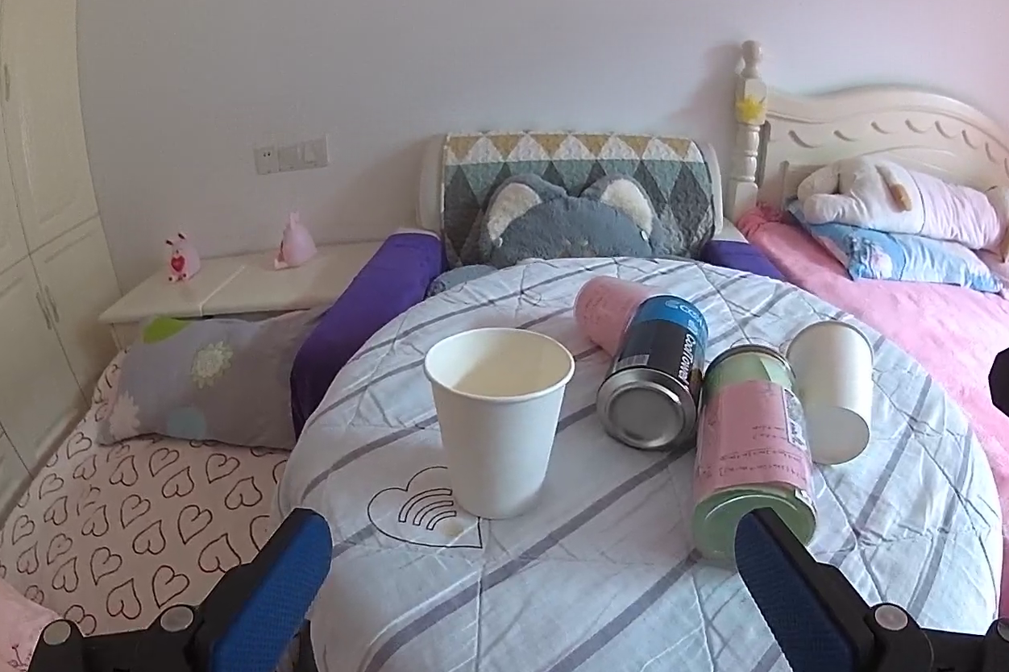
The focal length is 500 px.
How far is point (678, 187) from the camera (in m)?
1.132
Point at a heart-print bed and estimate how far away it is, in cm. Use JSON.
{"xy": [122, 517], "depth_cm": 74.0}
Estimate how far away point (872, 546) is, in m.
0.234
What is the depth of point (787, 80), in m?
1.109
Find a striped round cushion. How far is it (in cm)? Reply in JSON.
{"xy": [582, 630], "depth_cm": 21.0}
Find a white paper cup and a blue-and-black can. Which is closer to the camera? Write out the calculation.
White paper cup: at (499, 422), depth ≈ 22.8 cm
Blue-and-black can: at (654, 382), depth ≈ 29.5 cm
Comparison: 22.8 < 29.5
Closer to the camera: white paper cup
